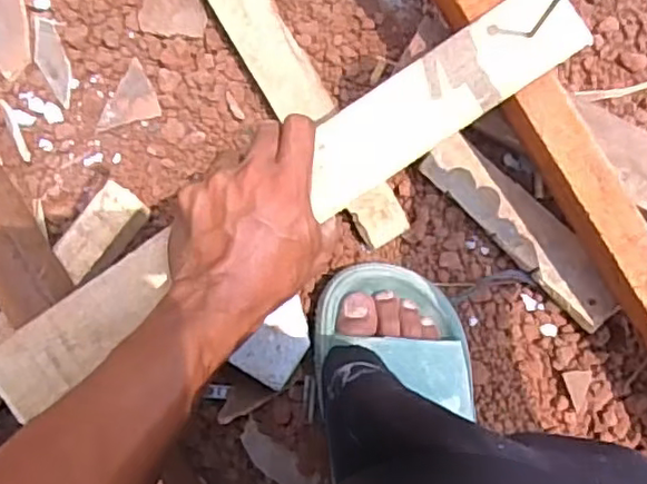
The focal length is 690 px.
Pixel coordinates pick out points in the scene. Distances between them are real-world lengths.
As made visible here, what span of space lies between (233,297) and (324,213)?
0.306ft

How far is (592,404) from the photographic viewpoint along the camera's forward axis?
1.929 feet

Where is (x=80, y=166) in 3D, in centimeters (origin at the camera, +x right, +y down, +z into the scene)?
(-21.3, -6.6, 60.8)

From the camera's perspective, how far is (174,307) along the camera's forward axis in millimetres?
396

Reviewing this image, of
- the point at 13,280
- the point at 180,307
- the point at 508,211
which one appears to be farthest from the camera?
the point at 508,211

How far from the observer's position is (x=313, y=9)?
1.964ft

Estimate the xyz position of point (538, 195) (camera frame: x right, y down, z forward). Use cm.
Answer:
(18.3, -4.0, 58.8)

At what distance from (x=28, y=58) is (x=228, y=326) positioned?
1.155ft

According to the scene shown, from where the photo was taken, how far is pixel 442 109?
0.456 m

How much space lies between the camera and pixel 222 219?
425 millimetres

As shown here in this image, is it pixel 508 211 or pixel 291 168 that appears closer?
pixel 291 168

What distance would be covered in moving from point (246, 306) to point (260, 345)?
0.134m

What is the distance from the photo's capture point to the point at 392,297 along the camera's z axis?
56.2 cm

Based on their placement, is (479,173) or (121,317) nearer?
(121,317)

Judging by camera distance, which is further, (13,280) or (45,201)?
(45,201)

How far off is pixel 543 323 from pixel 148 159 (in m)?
0.370

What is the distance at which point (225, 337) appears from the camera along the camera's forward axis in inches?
15.38

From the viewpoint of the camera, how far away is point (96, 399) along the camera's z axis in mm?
329

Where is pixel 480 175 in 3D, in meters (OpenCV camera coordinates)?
(0.131, -0.056, 0.573)

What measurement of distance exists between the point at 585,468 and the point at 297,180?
0.298 metres

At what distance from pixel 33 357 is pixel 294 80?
0.295 meters

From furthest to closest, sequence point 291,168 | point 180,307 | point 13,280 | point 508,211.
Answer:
1. point 508,211
2. point 13,280
3. point 291,168
4. point 180,307

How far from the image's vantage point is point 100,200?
1.852 ft
